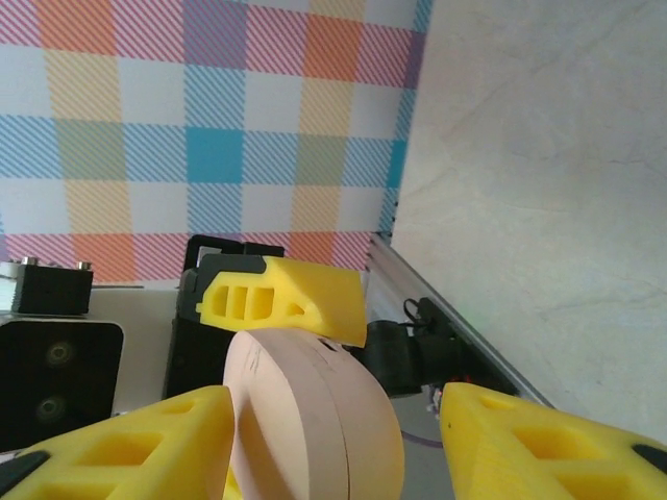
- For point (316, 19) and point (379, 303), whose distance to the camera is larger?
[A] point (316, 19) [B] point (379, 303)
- B
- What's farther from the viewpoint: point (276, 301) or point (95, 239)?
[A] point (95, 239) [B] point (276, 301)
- A
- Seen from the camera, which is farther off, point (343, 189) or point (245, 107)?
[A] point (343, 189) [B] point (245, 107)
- A
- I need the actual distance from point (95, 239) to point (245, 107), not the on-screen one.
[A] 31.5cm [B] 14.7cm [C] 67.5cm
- A
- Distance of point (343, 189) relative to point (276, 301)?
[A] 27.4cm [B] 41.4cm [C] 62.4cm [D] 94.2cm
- C
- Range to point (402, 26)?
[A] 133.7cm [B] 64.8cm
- B
